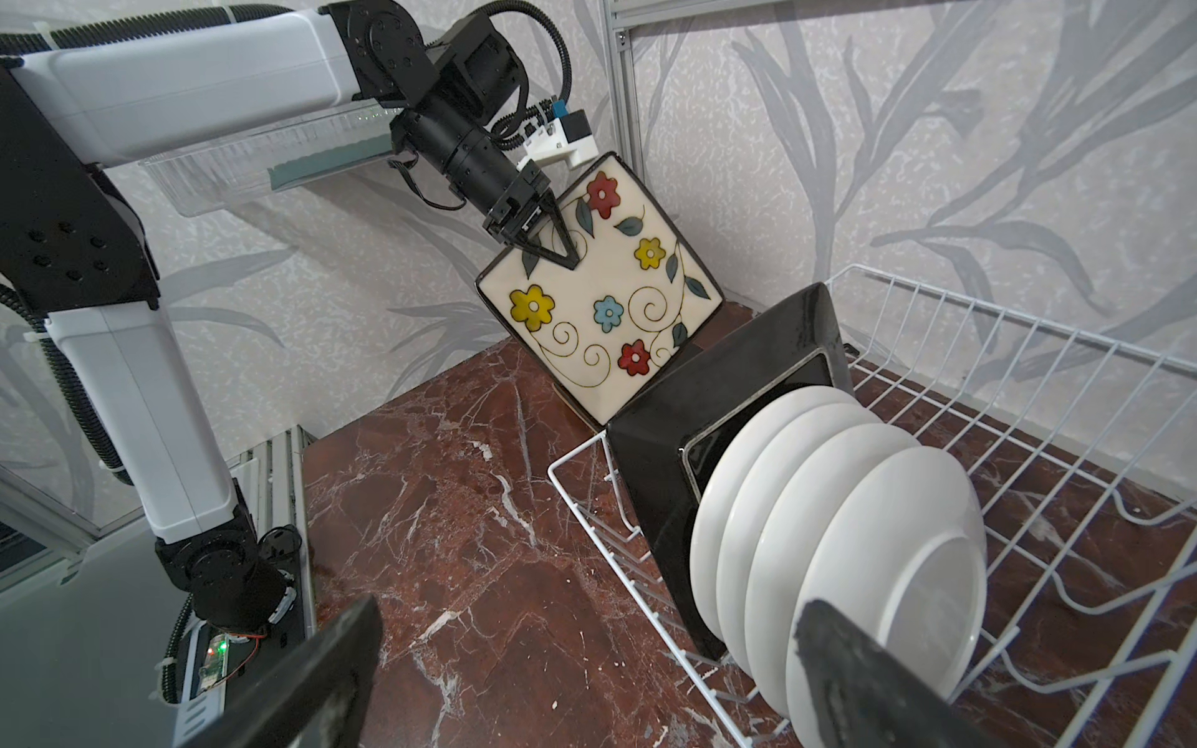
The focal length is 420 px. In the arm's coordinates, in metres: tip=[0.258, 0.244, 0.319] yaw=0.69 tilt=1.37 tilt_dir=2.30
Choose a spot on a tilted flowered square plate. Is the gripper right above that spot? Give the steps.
Tilted flowered square plate: at (608, 292)
Where the gripper would land: below the picture
Gap right in the picture: about 0.011 m
Gap up in the picture: about 0.395 m
Picture right, in the arm's axes = (cos(yaw), sin(yaw)) = (cos(0.69), sin(0.69)) = (0.771, 0.637)
Picture up, in the arm's axes = (-sin(yaw), cos(yaw)) = (-0.637, 0.771)
Move = gap right * picture right + gap up * picture up = 0.011 * (0.771, 0.637) + 0.395 * (-0.637, 0.771) = (-0.243, 0.312) m
Target = tip + move = (0.258, 0.244) + (-0.243, 0.312) = (0.015, 0.556) m
Distance to move = sqrt((-0.243)^2 + 0.312^2) = 0.395 m
Lined up (within 0.02 m)? 0.395 >= 0.02, so no
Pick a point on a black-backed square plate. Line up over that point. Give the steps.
Black-backed square plate: at (725, 401)
Where the gripper would land: below the picture
Gap right in the picture: about 0.081 m
Gap up in the picture: about 0.169 m
Picture right, in the arm's axes = (cos(yaw), sin(yaw)) = (cos(0.69), sin(0.69)) = (0.771, 0.637)
Picture up, in the arm's axes = (-sin(yaw), cos(yaw)) = (-0.637, 0.771)
Move = gap right * picture right + gap up * picture up = 0.081 * (0.771, 0.637) + 0.169 * (-0.637, 0.771) = (-0.045, 0.182) m
Target = tip + move = (0.258, 0.244) + (-0.045, 0.182) = (0.213, 0.426) m
Distance to move = sqrt((-0.045)^2 + 0.182^2) = 0.187 m
Lined up already (within 0.02 m)? 0.187 >= 0.02, so no
